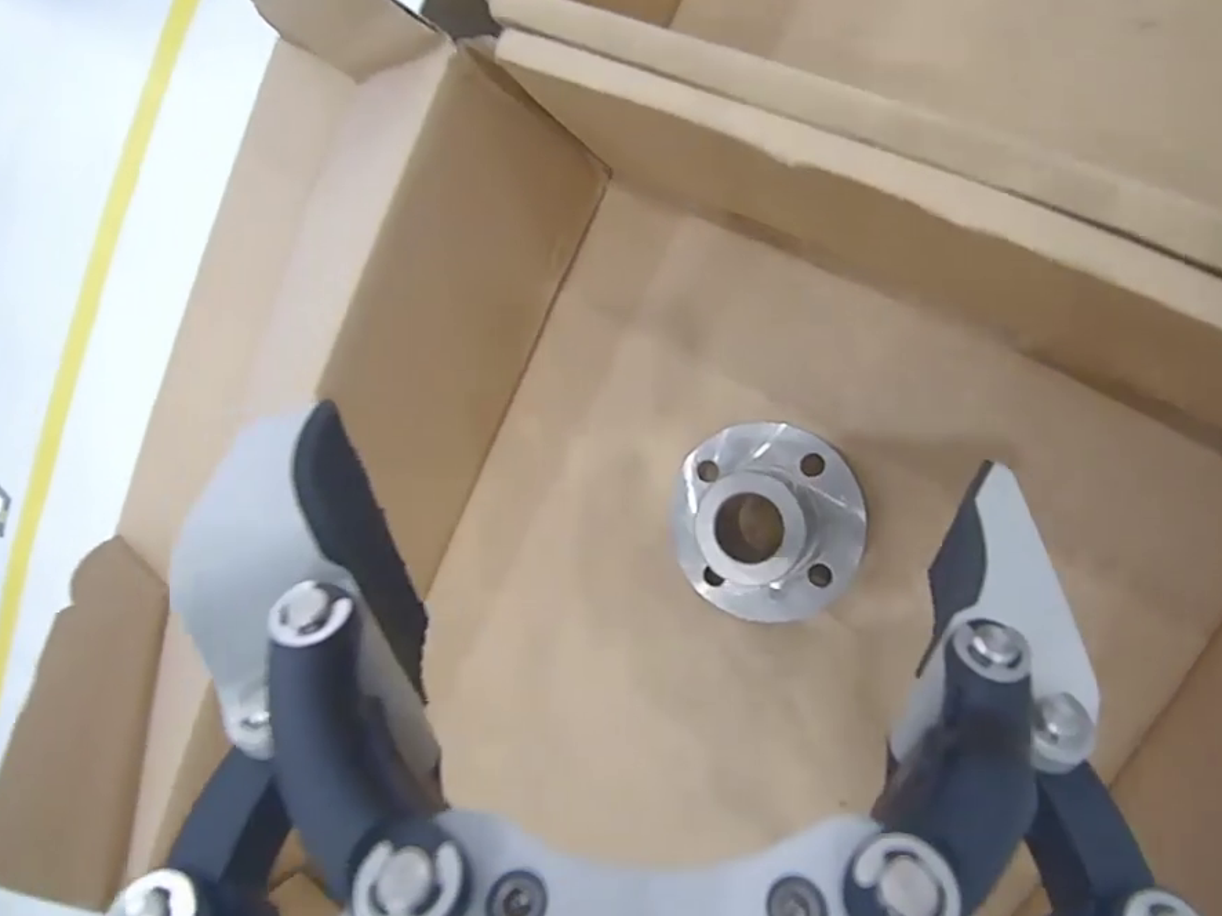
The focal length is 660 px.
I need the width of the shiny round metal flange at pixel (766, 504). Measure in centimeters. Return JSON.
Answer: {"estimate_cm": 6}
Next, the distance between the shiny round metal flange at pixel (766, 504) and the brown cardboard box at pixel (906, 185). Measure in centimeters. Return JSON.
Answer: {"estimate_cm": 9}
